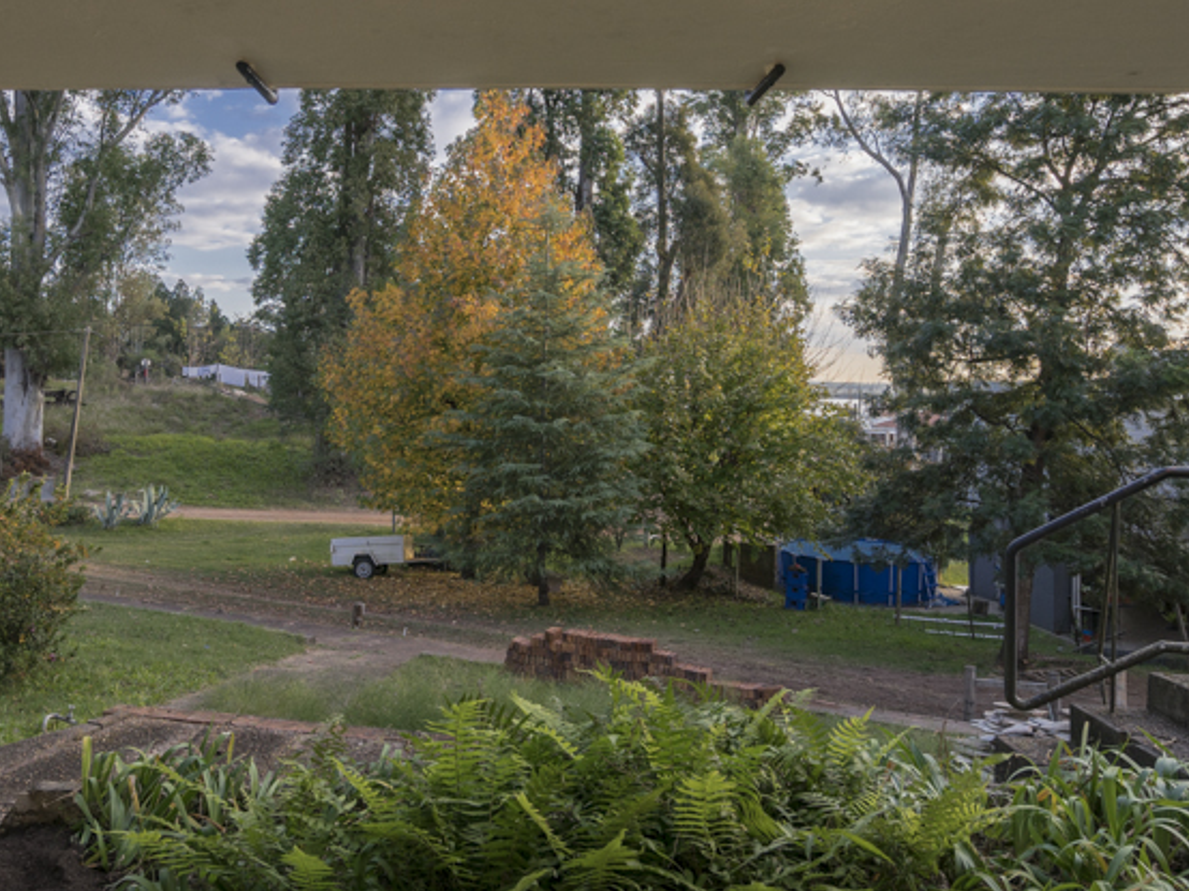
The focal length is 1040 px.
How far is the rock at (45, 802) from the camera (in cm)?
294.1
